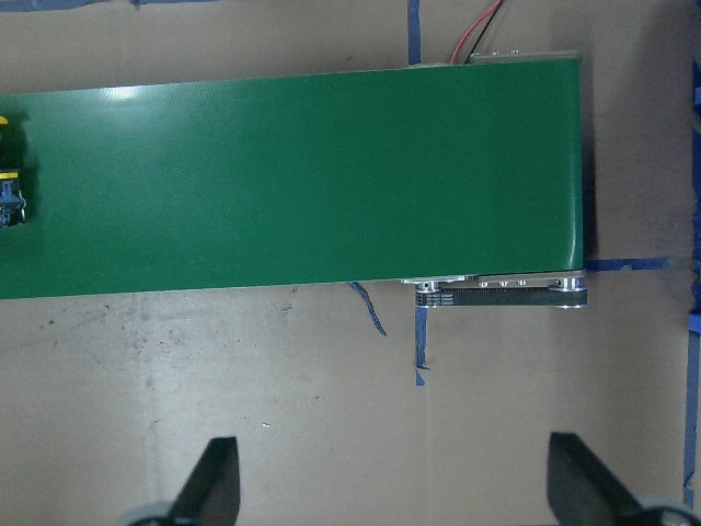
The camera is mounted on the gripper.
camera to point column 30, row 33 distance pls about 0.435m
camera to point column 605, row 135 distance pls about 0.431m
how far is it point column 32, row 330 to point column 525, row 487 about 0.467m
